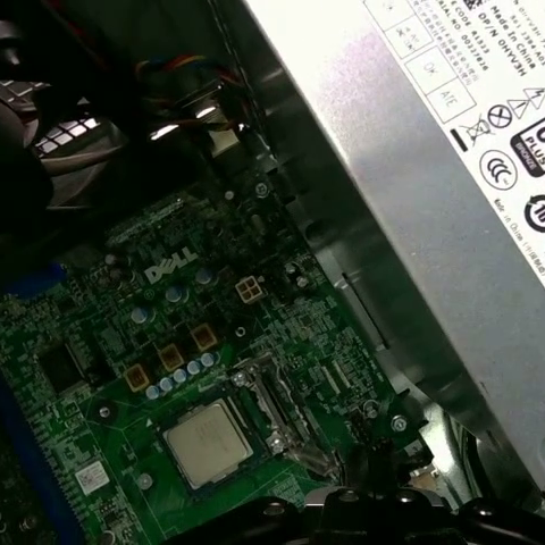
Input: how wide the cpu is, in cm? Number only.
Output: 3.5
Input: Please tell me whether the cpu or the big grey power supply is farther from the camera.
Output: cpu
